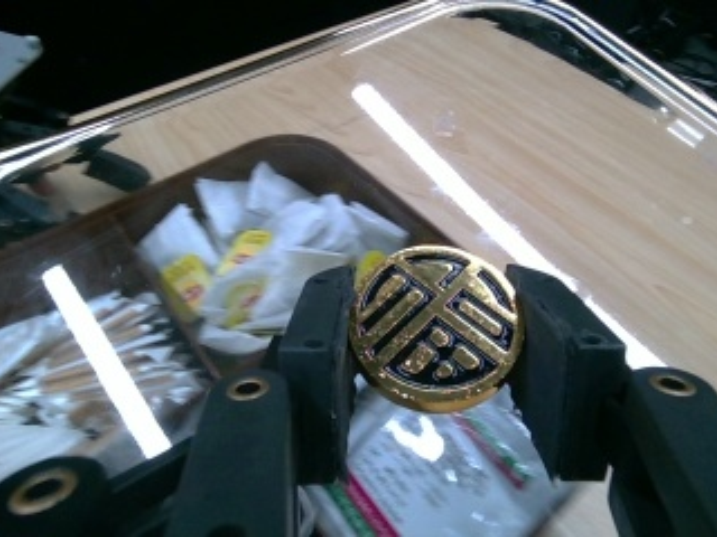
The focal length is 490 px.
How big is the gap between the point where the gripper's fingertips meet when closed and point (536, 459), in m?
0.104

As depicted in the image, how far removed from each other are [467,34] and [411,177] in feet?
0.792

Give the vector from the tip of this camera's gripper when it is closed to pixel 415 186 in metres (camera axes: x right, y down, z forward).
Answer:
(0.028, -0.068, 0.252)

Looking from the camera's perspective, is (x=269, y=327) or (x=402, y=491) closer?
(x=402, y=491)

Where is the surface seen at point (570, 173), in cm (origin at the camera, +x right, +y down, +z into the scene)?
(16.4, -7.4, 36.6)

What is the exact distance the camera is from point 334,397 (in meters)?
0.074

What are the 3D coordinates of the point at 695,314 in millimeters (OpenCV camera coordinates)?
(205, 28, 282)

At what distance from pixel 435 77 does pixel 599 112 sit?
0.499 ft

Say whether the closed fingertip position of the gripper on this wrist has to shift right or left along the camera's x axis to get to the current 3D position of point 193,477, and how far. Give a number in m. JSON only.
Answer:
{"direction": "left", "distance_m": 0.033}

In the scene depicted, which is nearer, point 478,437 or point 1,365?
point 478,437

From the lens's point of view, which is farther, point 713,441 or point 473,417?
point 473,417

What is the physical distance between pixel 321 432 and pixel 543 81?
1.517 feet

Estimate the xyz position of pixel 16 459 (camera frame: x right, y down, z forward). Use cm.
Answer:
(-13.1, 7.4, 19.4)

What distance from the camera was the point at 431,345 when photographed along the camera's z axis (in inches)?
3.46

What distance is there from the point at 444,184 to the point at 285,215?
0.143m

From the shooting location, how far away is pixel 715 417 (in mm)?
57

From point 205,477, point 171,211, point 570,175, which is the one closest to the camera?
point 205,477

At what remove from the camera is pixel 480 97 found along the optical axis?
43.6cm

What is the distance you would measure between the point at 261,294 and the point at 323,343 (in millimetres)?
178

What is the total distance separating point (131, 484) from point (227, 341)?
170 millimetres

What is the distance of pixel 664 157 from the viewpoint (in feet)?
1.229

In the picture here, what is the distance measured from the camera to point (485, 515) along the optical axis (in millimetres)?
173

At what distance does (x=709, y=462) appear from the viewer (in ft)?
0.168

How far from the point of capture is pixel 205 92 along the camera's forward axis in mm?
455

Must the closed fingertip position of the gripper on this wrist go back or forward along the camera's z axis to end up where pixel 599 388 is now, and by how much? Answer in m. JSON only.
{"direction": "back", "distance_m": 0.042}

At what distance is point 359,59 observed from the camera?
19.13 inches

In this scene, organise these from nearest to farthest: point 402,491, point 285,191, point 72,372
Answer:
point 402,491, point 72,372, point 285,191
